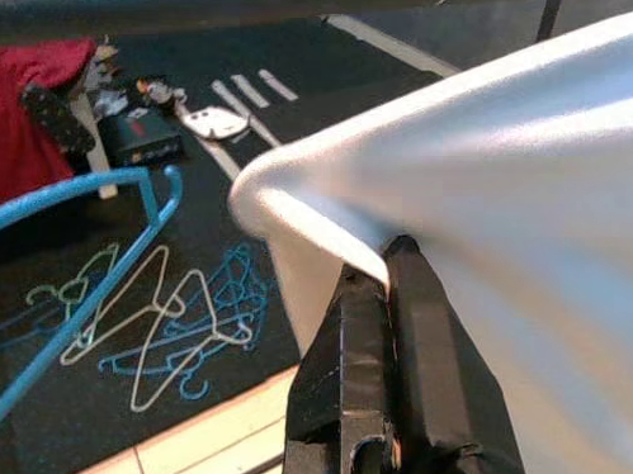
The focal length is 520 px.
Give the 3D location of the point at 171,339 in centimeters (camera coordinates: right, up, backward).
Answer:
(-31.4, -22.1, -112.4)

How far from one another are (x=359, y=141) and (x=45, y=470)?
1.041 m

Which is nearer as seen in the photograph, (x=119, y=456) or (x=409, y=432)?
(x=409, y=432)

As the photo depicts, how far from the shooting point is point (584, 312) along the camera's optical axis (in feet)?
0.327

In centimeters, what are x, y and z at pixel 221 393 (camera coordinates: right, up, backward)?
(-19.0, -31.3, -103.7)

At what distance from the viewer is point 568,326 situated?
0.332ft

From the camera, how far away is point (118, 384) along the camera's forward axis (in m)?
1.039

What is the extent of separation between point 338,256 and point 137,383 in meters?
1.064

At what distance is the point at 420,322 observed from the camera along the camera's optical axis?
71mm

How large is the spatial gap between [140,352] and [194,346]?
11.3 centimetres

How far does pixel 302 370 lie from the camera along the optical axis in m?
0.075

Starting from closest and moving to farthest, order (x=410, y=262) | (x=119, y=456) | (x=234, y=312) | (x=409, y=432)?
(x=409, y=432), (x=410, y=262), (x=119, y=456), (x=234, y=312)

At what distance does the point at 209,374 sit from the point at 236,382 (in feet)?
0.191

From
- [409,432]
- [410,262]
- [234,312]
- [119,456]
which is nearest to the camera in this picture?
[409,432]

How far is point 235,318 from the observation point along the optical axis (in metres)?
1.170

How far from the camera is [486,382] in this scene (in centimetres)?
6.6

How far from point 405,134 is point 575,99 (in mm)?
29

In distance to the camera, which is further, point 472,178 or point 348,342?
point 472,178

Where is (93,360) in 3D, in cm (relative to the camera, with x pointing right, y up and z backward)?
(-46.4, -25.6, -107.6)

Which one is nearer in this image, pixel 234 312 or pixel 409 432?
pixel 409 432

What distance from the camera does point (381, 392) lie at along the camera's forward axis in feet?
0.209

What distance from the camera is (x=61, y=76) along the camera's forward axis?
111.9cm

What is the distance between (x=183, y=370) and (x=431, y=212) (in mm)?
1055
